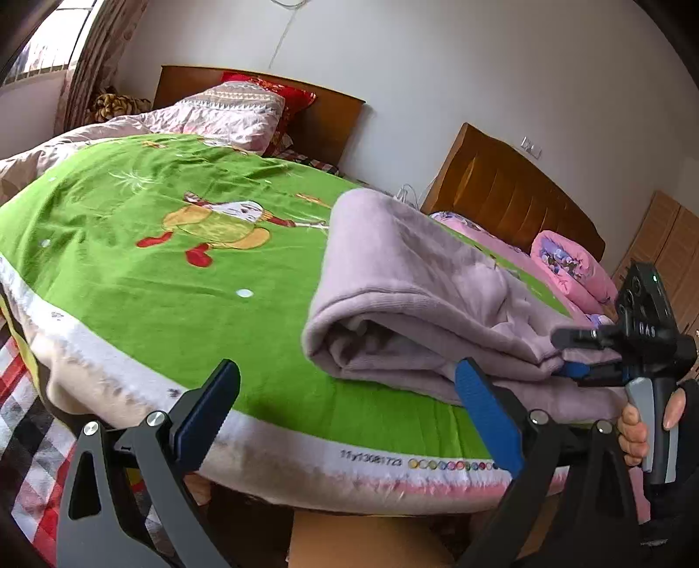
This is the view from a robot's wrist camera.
Operator: Please give distance of the green cartoon blanket at 175,280 from the lilac fleece pants at 420,297.
Robot: 0.150 meters
Operator: Looking at this photo, what's the depth of the lilac fleece pants at 420,297?
Robot: 0.123 meters
Operator: The green cartoon blanket at 175,280 — depth?
Robot: 0.153 meters
Operator: What distance separates pixel 471,148 from the camera?
Robot: 1.366 meters
Operator: How far away from the viewer does pixel 206,151 sit?
Robot: 0.357 meters
Operator: Can you tell if pixel 343,457 is closer to the camera than pixel 184,103? (yes/no)
Robot: yes
Operator: How far is pixel 236,122 from me, looking through this camera?
Robot: 0.950 meters
